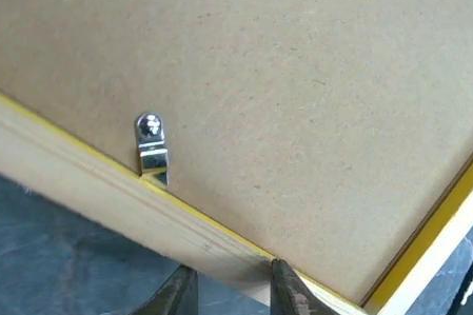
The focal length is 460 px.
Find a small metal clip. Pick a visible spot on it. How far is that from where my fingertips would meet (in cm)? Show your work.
Where the fingertips would meet: at (231, 271), depth ~ 14.9 cm
Small metal clip: at (148, 125), depth ~ 13.1 cm
Ahead = object depth - fingertip depth = 13.1 - 14.9 = -1.8 cm
Right of the fingertips ~ -2.4 cm
Down from the fingertips ~ -4.4 cm
Distance = sqrt(ahead**2 + right**2 + down**2) = sqrt((-1.8)**2 + (-2.4)**2 + (-4.4)**2) = 5.3 cm
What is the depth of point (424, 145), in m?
0.18
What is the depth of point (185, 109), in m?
0.13
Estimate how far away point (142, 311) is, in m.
0.10
